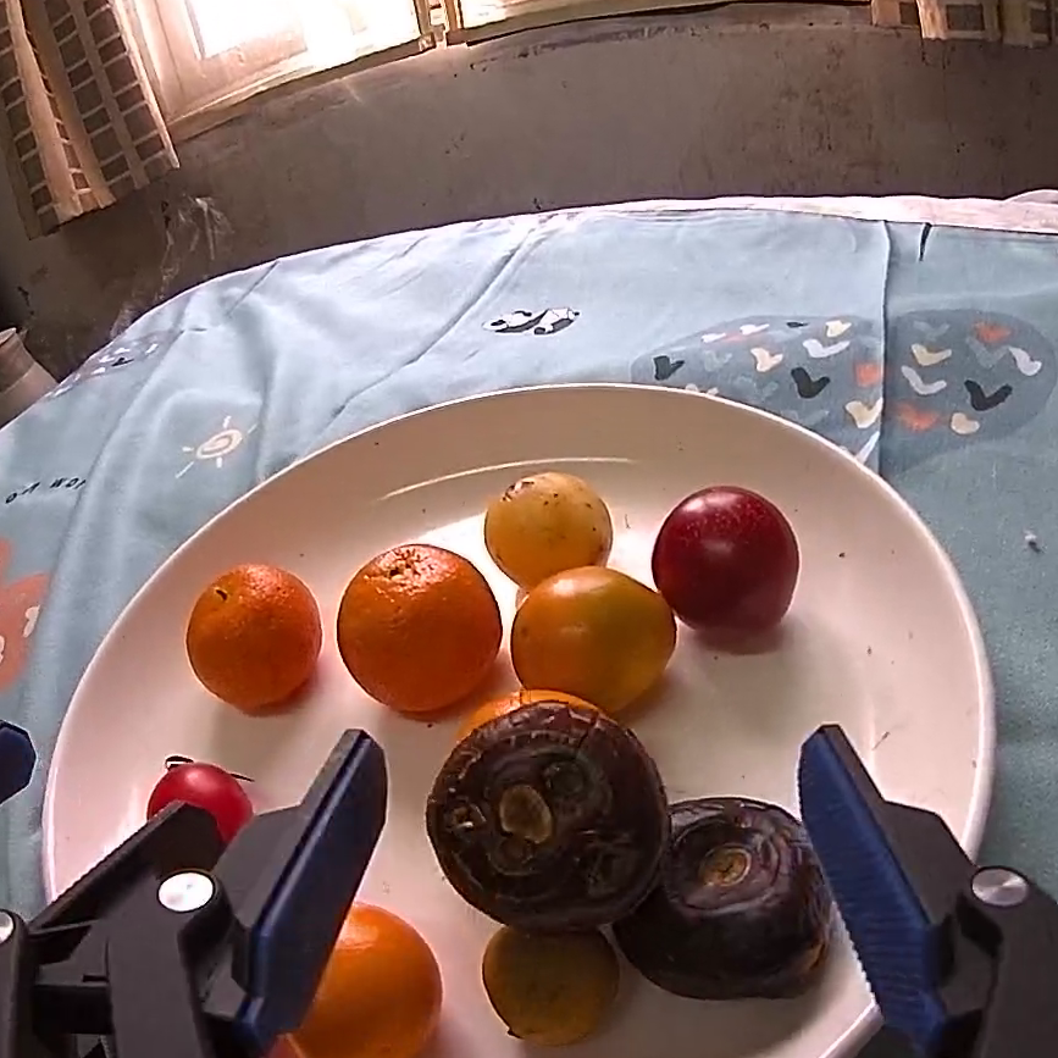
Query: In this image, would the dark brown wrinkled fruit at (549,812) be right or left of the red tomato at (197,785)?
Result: Right
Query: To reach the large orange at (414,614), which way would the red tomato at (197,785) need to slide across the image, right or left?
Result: Right
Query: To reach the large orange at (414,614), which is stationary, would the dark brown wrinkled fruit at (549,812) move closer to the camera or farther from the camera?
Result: Farther
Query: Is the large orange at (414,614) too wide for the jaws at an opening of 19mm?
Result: Yep
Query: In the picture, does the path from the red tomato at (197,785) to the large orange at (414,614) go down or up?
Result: Up
